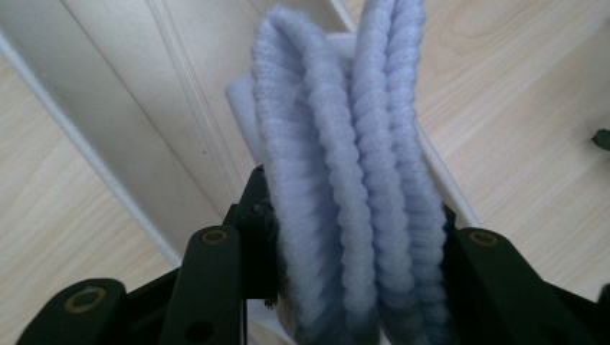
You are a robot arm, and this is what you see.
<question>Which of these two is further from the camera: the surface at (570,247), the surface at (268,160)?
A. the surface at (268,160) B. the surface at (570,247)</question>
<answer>B</answer>
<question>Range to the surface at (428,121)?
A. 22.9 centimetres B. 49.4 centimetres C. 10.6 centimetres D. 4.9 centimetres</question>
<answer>A</answer>
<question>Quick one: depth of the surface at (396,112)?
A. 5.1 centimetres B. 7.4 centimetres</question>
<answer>B</answer>
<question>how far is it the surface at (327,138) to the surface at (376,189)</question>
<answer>1.6 centimetres</answer>
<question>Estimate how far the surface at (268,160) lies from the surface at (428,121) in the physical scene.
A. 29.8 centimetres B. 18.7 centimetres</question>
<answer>B</answer>
